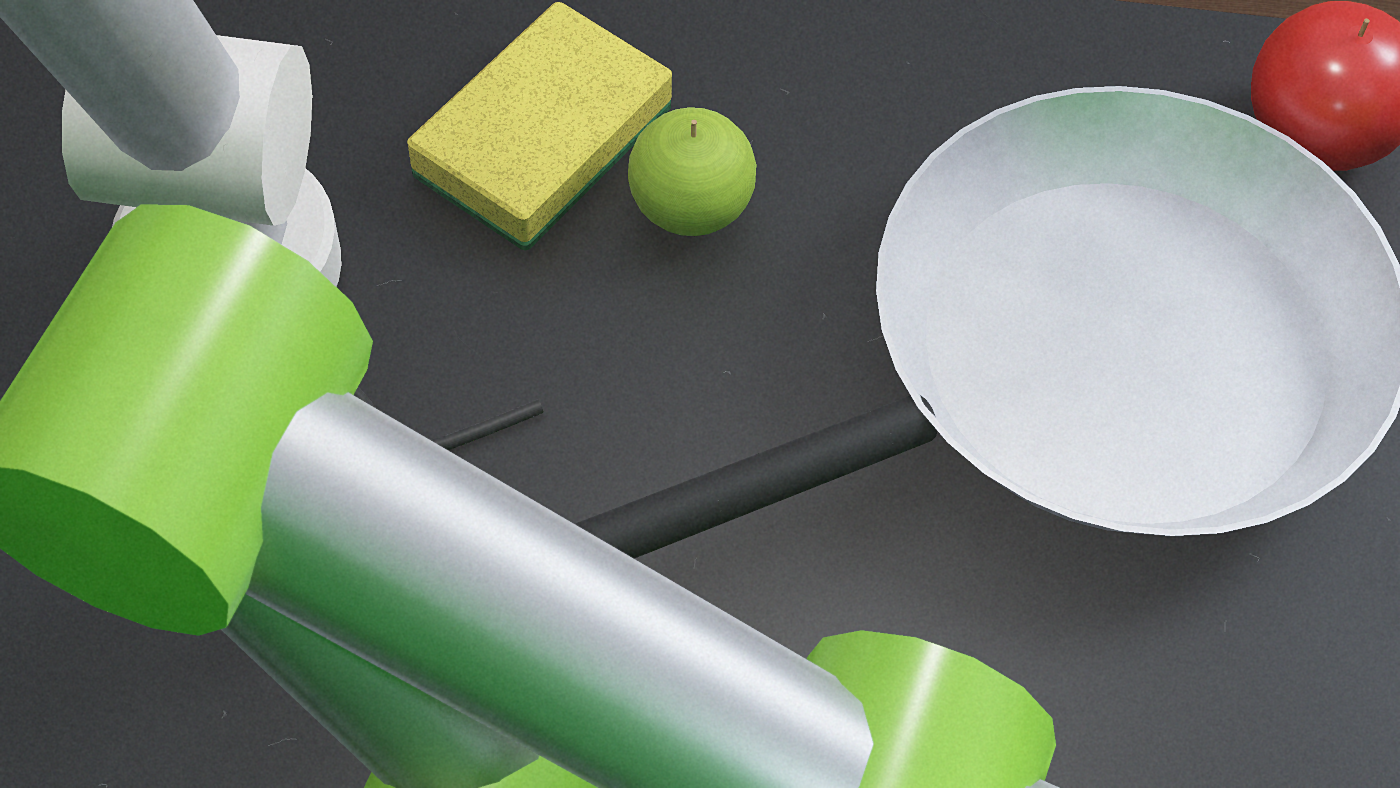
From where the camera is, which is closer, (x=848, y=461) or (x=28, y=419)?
(x=28, y=419)

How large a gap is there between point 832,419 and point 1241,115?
0.246 metres

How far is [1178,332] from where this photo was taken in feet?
3.291

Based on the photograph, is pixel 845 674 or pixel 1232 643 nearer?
pixel 845 674

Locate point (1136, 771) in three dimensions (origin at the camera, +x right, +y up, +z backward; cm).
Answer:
(18.1, -15.7, -89.6)

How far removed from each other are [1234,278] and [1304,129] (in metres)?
0.077

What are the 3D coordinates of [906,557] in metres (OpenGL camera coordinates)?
(0.090, -0.072, -0.944)

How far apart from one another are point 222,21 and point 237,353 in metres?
0.577

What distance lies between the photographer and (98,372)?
0.543 meters

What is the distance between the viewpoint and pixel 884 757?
0.608m

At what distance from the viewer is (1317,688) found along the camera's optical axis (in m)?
0.917

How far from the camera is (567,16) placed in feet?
3.479

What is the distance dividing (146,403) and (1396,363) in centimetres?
61.0

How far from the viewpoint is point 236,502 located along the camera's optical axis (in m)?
0.548

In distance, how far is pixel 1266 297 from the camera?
1.014 m

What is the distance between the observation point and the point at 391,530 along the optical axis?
22.35 inches

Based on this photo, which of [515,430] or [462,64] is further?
[462,64]

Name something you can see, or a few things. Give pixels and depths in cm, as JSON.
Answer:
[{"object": "pan", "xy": [1109, 325], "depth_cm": 100.4}]
